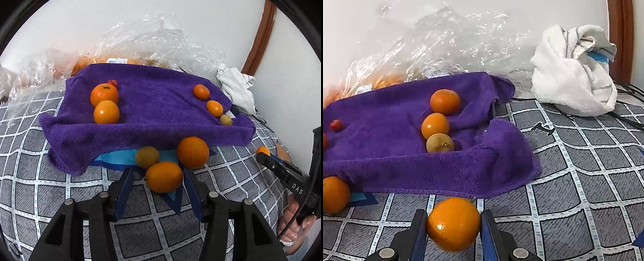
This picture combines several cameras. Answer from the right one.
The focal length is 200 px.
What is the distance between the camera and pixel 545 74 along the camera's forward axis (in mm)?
269

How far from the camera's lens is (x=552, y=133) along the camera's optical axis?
0.701 ft

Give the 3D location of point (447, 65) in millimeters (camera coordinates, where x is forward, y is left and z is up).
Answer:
(361, 63, 125)

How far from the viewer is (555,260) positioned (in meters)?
0.106

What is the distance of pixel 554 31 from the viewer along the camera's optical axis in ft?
0.970

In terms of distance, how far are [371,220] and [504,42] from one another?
0.388 metres

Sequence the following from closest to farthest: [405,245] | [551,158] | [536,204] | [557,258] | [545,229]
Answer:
[405,245] < [557,258] < [545,229] < [536,204] < [551,158]

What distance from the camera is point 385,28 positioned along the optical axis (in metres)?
0.396

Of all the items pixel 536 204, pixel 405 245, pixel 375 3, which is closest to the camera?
pixel 405 245

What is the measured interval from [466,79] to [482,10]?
226 mm

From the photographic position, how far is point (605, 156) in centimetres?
18.5

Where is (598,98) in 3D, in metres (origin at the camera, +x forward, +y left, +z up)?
(0.233, -0.153, 0.048)

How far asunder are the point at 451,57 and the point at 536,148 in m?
0.272

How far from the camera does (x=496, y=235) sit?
0.083 meters

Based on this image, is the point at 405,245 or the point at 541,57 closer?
the point at 405,245

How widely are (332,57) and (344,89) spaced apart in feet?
0.453

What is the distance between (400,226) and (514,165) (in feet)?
0.353

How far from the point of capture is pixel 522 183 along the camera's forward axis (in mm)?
167

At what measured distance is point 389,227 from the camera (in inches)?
5.44

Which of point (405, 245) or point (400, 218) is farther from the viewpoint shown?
point (400, 218)

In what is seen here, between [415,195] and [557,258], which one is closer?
[557,258]

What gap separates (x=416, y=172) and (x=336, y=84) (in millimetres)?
484

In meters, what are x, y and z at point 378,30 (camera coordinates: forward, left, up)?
(0.394, 0.238, 0.257)
